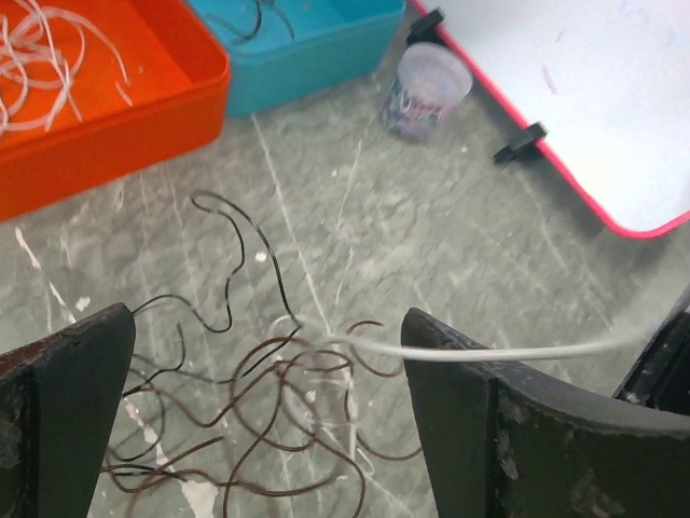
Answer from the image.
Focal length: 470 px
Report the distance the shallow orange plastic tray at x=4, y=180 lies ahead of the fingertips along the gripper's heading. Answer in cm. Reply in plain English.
The forward distance from the fingertips along the tool axis to the shallow orange plastic tray at x=4, y=180 is 11.1 cm.
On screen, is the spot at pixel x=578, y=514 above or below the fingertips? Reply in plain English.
The spot at pixel x=578, y=514 appears below the fingertips in the frame.
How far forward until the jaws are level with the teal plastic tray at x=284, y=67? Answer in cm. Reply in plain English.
Only counting the approach direction, the teal plastic tray at x=284, y=67 is forward of the fingertip plane by 24.8 cm.
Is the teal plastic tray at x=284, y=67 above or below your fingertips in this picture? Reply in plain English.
The teal plastic tray at x=284, y=67 appears above the fingertips in the picture.
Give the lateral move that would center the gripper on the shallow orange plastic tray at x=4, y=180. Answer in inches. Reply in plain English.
The left/right gap between the gripper fingers and the shallow orange plastic tray at x=4, y=180 measures 5.8 in left.
